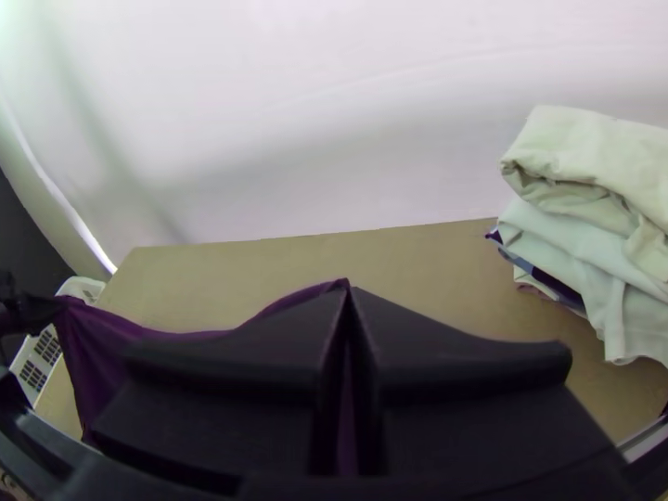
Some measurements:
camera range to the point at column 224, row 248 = 0.588 m.
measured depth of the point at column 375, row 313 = 0.071 m.
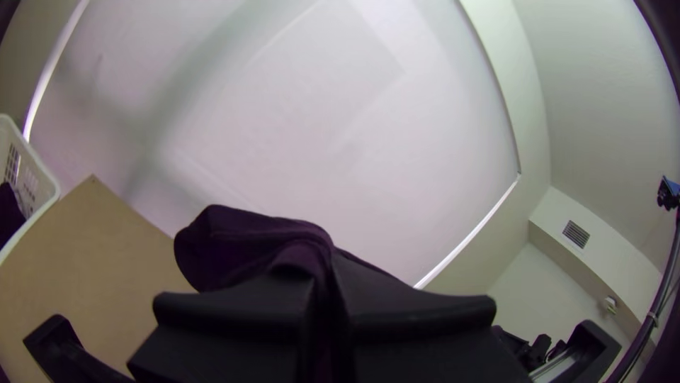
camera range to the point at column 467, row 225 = 1.079 m.
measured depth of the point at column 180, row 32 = 0.458 m.
